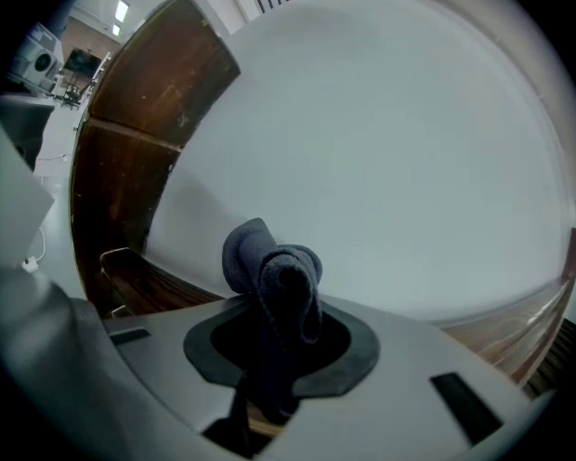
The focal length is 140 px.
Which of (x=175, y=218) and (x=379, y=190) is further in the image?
(x=175, y=218)

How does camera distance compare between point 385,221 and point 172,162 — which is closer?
point 385,221

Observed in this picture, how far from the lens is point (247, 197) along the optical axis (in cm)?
14.4

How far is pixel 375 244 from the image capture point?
4.86 inches

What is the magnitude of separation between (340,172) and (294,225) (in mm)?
71

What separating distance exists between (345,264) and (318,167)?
3.93 inches

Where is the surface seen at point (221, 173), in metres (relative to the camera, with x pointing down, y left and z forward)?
(-0.068, 0.079, 0.151)

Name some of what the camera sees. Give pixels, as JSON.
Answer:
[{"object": "rail", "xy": [154, 286]}, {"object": "cloth", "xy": [274, 269]}]

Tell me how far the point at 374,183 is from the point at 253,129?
0.501 feet

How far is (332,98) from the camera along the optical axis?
126mm

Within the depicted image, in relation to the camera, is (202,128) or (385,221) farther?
(202,128)

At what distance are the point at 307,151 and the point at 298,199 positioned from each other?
0.175 feet

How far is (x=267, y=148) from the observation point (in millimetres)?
143

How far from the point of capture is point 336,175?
0.130 metres

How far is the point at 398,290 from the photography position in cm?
11.8

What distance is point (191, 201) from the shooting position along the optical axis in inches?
6.22

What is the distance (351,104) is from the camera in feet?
0.404

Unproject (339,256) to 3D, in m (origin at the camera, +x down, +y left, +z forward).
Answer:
(0.025, -0.049, 0.129)
